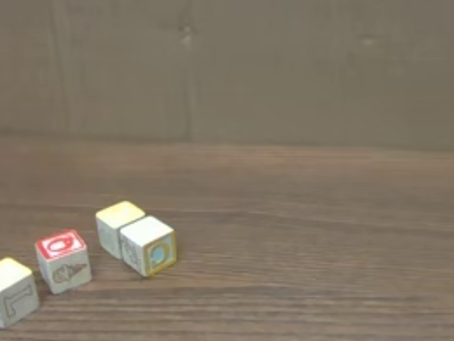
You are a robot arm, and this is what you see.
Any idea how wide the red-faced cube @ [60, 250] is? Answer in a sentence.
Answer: The true width of the red-faced cube @ [60, 250] is 32mm.
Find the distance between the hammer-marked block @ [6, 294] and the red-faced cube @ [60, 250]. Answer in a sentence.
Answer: Measured point to point, the hammer-marked block @ [6, 294] and the red-faced cube @ [60, 250] are 48mm apart.
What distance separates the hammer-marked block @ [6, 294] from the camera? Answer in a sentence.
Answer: Relative to the camera, the hammer-marked block @ [6, 294] sits at a depth of 370mm.
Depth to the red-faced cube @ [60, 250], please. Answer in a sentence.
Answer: Seen from the camera, the red-faced cube @ [60, 250] lies at a depth of 405mm.
